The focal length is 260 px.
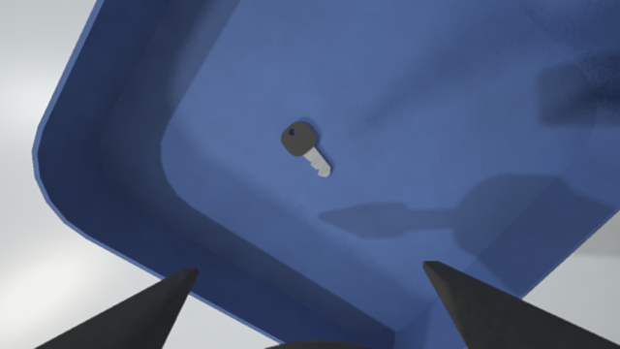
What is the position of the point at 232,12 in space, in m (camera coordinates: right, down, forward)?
(-0.040, -0.084, 0.133)

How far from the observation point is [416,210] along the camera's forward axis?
165 mm

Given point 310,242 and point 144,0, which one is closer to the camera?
point 144,0

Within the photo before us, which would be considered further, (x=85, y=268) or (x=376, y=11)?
(x=85, y=268)

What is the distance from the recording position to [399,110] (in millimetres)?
148

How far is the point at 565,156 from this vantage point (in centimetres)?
15.9

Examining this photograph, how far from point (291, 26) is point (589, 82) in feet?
0.56

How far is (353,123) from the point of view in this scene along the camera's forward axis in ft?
0.49

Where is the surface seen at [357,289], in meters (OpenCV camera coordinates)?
(0.034, 0.080, 0.180)

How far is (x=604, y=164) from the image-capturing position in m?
0.14

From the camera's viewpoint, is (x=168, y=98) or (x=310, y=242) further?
(x=310, y=242)

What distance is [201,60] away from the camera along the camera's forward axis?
0.14 m

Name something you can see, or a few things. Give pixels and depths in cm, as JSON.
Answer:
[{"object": "key", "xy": [304, 146], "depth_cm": 14.9}, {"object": "tray", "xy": [394, 124], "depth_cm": 15.0}]

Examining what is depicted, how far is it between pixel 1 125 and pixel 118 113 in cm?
6.9

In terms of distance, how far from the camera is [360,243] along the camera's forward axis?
17.0cm

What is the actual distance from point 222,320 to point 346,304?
91 mm

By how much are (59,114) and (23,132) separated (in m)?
0.07

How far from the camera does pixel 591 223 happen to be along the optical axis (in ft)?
0.44
